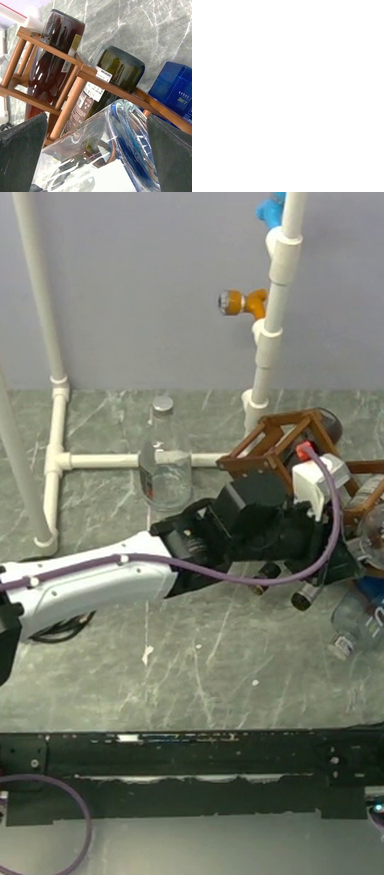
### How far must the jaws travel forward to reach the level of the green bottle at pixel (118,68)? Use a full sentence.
Depth-wise, along the approach, the green bottle at pixel (118,68) lies in front of the fingers by 120 mm.

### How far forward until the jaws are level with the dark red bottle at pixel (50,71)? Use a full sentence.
Moving straight along its axis, the tool tip reaches the level of the dark red bottle at pixel (50,71) after 180 mm.

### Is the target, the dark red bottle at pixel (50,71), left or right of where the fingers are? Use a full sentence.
For alignment with the dark red bottle at pixel (50,71), the direction of travel is left.

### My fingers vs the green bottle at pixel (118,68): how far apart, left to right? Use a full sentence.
The side offset from the fingertips to the green bottle at pixel (118,68) works out to 29 mm to the right.

